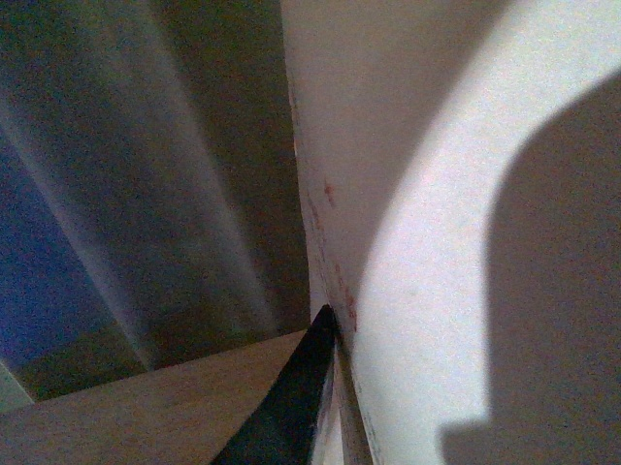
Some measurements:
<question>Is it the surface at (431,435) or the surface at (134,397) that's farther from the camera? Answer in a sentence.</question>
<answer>Between the surface at (431,435) and the surface at (134,397), the more distant from the lens is the surface at (134,397).</answer>
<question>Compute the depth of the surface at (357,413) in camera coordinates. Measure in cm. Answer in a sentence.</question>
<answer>Along the camera's viewing axis, the surface at (357,413) is 9.1cm out.</answer>
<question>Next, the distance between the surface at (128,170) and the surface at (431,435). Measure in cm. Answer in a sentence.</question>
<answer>Going straight from the surface at (128,170) to the surface at (431,435) covers 33.6cm.</answer>
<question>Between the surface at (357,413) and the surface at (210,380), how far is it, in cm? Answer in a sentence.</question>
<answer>The segment joining the surface at (210,380) and the surface at (357,413) has a length of 26.0cm.</answer>
